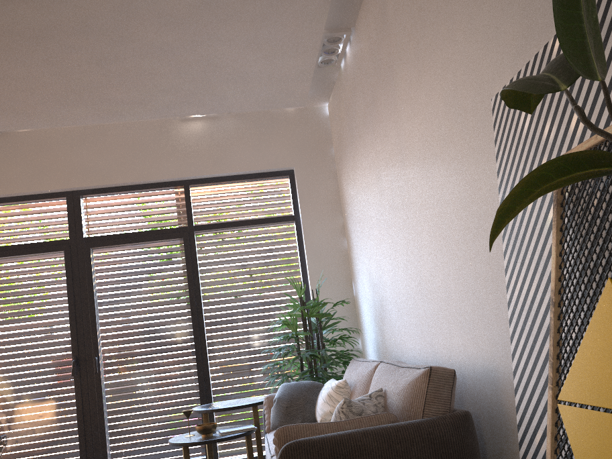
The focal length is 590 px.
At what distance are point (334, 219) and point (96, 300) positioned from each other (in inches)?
101

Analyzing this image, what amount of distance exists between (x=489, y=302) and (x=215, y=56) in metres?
3.10

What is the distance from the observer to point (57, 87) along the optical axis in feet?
16.3

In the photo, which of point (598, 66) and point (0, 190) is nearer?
point (598, 66)

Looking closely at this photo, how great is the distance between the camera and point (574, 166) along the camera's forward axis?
2.78 ft

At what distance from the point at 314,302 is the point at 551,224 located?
3.29 meters

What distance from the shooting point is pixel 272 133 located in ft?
20.8

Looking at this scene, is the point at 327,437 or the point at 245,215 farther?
the point at 245,215

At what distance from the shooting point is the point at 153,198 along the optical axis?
625cm

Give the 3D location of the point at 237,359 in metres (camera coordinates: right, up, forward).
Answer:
(-0.70, -1.33, 6.01)

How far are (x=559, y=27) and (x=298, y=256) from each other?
5.46 metres

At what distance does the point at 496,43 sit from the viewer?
2.47 metres

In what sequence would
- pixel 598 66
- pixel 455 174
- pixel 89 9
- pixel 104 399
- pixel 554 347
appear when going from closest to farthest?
pixel 598 66, pixel 554 347, pixel 455 174, pixel 89 9, pixel 104 399

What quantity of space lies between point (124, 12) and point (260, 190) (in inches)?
104

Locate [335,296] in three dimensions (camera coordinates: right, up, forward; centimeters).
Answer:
(30, -69, 606)

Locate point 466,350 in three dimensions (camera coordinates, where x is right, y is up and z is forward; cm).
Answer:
(85, -65, 313)

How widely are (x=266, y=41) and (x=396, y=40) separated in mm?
1281

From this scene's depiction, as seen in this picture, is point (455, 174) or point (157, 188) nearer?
point (455, 174)

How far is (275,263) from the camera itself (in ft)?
20.5

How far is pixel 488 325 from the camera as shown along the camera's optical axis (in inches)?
111

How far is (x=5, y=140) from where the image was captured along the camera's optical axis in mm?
6040

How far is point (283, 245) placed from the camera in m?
6.29

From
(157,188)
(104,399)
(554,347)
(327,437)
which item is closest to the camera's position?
(554,347)
